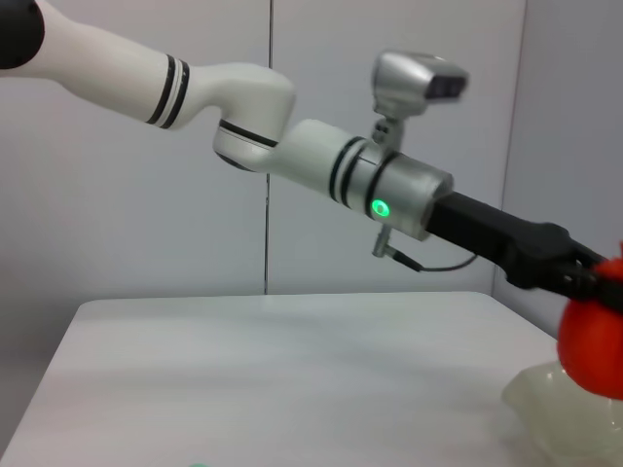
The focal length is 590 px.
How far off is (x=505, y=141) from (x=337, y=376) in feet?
1.563

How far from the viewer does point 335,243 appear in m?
0.885

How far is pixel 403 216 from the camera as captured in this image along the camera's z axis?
1.533 feet

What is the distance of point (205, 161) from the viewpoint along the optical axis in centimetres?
81.5

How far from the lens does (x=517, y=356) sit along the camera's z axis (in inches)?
27.23

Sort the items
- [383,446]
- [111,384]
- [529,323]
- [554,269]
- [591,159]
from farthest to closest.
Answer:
[529,323], [591,159], [111,384], [383,446], [554,269]

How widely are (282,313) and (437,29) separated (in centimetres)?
45.0

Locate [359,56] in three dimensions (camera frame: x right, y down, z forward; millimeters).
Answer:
(58, -247, 821)

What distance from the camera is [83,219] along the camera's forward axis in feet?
2.626

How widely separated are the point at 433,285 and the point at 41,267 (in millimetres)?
571

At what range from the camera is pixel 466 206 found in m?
0.453

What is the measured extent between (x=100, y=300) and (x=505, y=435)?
1.851 feet

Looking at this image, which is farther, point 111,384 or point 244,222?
point 244,222

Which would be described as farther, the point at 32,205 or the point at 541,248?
the point at 32,205

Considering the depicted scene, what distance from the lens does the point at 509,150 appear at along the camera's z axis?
0.891 m

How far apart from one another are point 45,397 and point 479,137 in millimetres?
663

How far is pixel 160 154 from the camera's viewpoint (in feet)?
2.627

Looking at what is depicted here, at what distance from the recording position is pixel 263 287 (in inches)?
34.61

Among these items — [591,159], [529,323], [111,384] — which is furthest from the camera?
[529,323]

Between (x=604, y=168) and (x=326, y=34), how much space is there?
0.393 meters

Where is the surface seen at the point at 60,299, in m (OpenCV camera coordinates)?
(-0.355, 0.089, 0.821)

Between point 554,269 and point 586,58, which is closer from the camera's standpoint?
point 554,269

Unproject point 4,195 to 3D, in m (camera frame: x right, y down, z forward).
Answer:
(-0.406, -0.051, 0.772)
